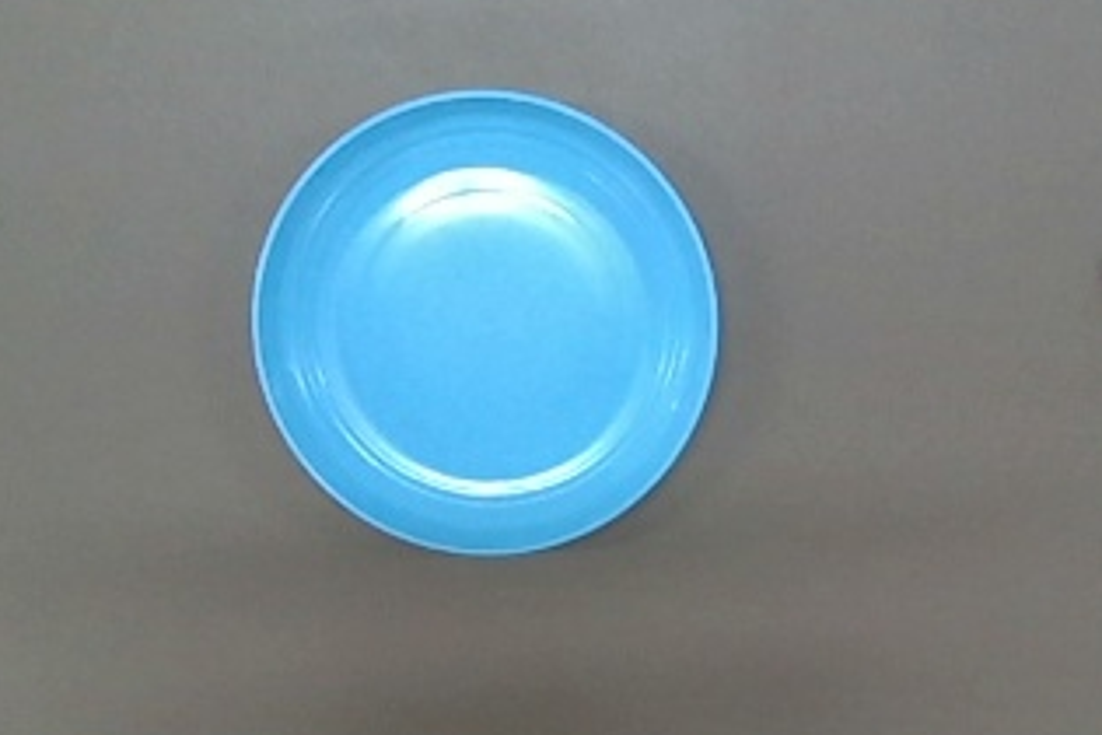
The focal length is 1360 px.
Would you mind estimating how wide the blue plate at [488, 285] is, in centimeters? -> ~19.7 centimeters
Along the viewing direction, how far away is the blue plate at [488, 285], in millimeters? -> ~594 millimeters
